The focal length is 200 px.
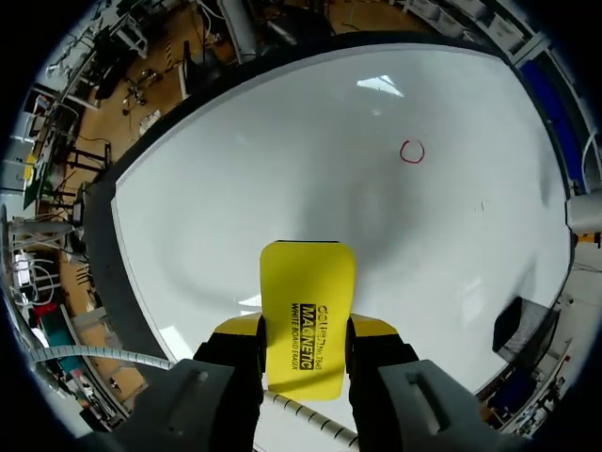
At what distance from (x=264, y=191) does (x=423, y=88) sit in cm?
22.9

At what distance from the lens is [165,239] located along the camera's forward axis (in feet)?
0.61

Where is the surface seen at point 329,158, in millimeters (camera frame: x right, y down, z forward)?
(22, -66, 173)

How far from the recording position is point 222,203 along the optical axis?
0.591ft

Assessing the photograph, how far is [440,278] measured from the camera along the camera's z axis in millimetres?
167

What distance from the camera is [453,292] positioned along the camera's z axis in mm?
166

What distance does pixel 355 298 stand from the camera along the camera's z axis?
0.569 feet

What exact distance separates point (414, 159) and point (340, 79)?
119mm

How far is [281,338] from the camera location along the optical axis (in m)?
0.09

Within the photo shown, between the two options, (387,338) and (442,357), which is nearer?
(387,338)

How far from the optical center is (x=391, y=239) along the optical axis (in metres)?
0.17

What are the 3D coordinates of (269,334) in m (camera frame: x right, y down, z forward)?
(-0.019, 0.054, 0.091)

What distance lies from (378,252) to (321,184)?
81mm

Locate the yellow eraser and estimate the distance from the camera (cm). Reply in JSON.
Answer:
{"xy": [308, 292], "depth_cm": 9.3}

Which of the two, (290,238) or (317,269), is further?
(290,238)

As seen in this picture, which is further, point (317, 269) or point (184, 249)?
point (184, 249)

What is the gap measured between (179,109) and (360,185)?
0.25 metres

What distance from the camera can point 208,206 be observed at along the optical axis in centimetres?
18.1
